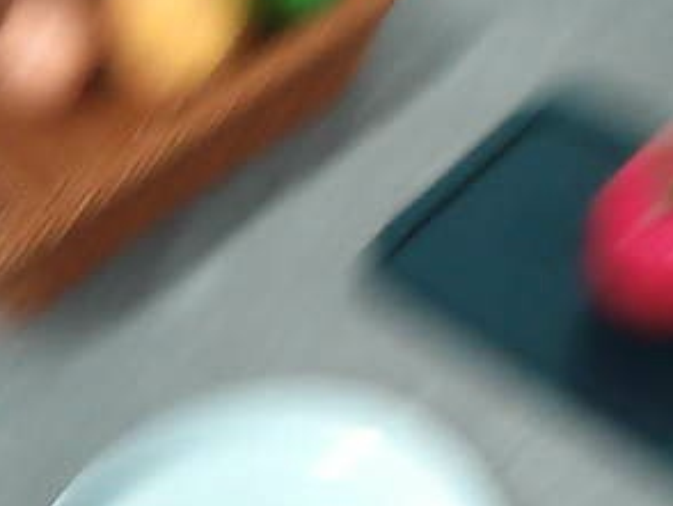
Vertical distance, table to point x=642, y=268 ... 5 centimeters
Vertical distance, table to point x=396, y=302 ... 0 centimeters
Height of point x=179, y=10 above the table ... 7 centimeters
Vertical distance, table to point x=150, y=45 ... 6 centimeters
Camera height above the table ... 35 centimeters
